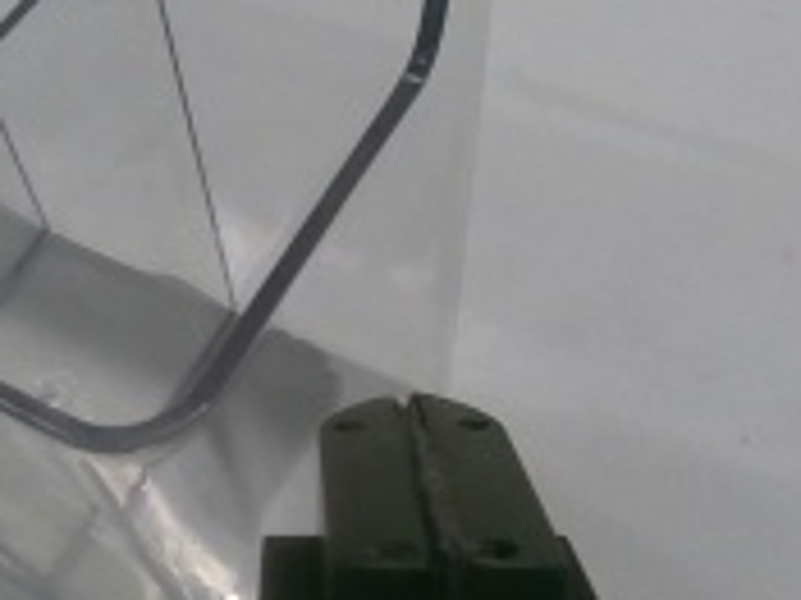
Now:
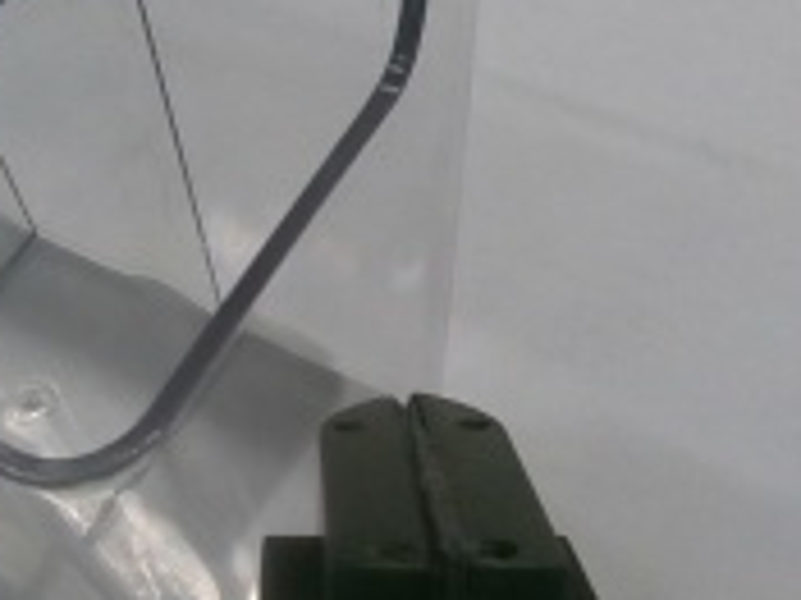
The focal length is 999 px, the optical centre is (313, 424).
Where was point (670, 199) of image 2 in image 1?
[483, 120]
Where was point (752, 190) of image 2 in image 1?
[558, 110]
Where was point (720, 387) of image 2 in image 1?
[513, 281]
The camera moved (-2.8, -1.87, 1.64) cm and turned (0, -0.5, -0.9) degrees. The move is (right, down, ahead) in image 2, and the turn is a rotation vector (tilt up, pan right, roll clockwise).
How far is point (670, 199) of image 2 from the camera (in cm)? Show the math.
Same point in image 1: (483, 120)
Lens distortion: small
Corrected for the turn = (483, 120) rotated by (0, 0.5, 0.9) degrees = (497, 122)
Parallax in x = 497 - 670 = -173 px
Pixels from centre = 497 - 313 = 184 px
Depth = (focal length × move right - pixels from centre × move ahead) / parallax = (999 × (-2.8) - 184 × 1.64) / (-173) = (-2797.2 - 301.76) / (-173) = -3098.96 / (-173) = 17.9 cm
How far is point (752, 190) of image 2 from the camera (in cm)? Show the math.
Same point in image 1: (558, 110)
Lens distortion: small
Corrected for the turn = (558, 110) rotated by (0, 0.5, 0.9) degrees = (572, 113)
Parallax in x = 572 - 752 = -180 px
Pixels from centre = 572 - 313 = 259 px
Depth = (focal length × move right - pixels from centre × move ahead) / parallax = (999 × (-2.8) - 259 × 1.64) / (-180) = (-2797.2 - 424.76) / (-180) = -3221.96 / (-180) = 17.9 cm
